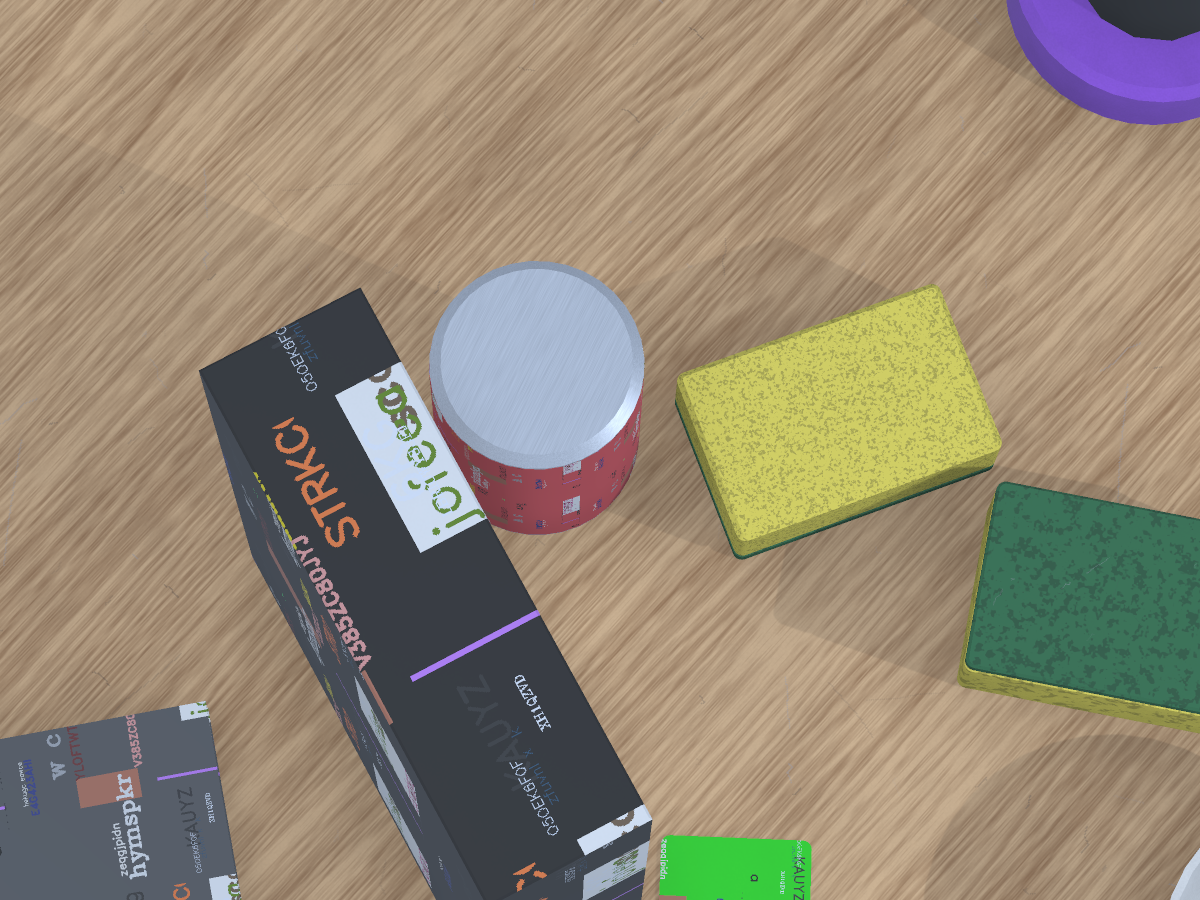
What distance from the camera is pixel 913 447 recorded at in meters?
1.639

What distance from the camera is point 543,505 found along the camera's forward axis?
5.295 feet

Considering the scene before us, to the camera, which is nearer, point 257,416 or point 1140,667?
point 257,416

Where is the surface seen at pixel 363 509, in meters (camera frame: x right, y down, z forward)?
(-0.072, 0.018, 1.394)

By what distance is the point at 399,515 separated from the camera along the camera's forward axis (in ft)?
4.573

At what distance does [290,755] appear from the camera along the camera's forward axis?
1644mm

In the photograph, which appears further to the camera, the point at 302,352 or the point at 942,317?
the point at 942,317

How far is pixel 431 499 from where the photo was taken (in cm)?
139.5

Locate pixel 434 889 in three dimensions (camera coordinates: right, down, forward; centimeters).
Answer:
(-5.8, 15.4, 160.5)

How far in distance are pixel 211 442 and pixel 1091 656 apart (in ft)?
1.081

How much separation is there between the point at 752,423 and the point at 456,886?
0.250m

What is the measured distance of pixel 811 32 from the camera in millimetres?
1712

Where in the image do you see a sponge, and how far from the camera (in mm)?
(837,421), 1641 mm

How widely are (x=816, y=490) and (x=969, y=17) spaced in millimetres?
203

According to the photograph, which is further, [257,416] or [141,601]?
[141,601]

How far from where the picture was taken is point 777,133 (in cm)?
170.2

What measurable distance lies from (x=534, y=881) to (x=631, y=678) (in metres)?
0.289

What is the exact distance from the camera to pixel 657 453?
167.2 centimetres
